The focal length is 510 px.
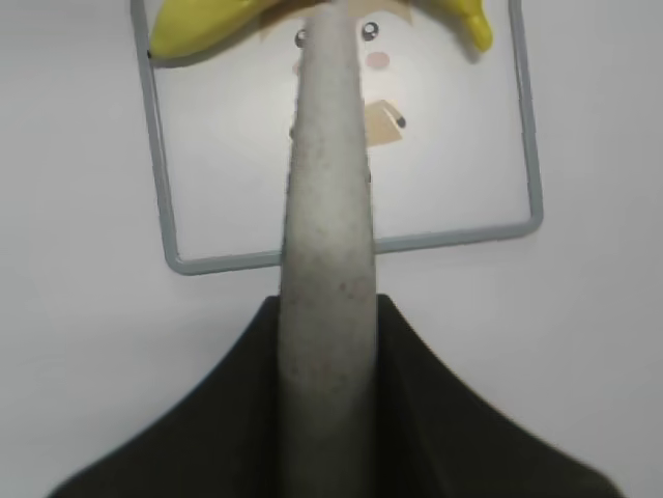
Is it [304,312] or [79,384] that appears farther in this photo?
[79,384]

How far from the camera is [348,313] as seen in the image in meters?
0.09

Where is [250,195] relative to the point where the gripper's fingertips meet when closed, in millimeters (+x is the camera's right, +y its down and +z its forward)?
(-47, -45, 175)

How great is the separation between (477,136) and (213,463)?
27.1 centimetres

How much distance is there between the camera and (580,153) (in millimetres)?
308

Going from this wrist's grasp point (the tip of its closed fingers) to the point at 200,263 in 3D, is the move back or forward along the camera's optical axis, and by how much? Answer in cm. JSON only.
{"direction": "forward", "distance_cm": 17.3}

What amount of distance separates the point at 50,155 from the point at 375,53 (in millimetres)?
196

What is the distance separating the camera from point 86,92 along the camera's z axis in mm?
294

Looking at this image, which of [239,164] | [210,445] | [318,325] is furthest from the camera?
[239,164]

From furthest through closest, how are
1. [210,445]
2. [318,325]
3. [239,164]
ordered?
[239,164] > [318,325] > [210,445]

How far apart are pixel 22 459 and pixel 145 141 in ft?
0.66

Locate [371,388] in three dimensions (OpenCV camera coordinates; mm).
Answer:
(7, 28, 90)

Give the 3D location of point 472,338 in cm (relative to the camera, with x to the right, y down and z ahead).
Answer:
(8.5, 6.6, 31.0)

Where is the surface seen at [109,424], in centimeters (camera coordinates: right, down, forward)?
(-13.2, 11.5, 30.3)

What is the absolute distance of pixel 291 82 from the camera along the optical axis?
294mm

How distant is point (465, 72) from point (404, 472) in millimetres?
268

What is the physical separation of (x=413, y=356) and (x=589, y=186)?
0.869 ft

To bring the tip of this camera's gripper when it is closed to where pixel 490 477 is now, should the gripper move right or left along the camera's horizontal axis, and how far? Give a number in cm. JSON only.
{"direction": "right", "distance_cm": 1.9}

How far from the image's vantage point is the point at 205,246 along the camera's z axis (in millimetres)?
296

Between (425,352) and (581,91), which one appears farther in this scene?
(581,91)

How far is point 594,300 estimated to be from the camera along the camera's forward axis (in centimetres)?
31.2

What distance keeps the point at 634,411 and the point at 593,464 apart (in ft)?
0.14

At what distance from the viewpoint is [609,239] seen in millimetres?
311

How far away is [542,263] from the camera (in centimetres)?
31.0

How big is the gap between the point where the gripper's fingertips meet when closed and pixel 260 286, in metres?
0.19

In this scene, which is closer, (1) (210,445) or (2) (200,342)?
(1) (210,445)

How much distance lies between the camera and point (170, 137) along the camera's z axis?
0.29 metres
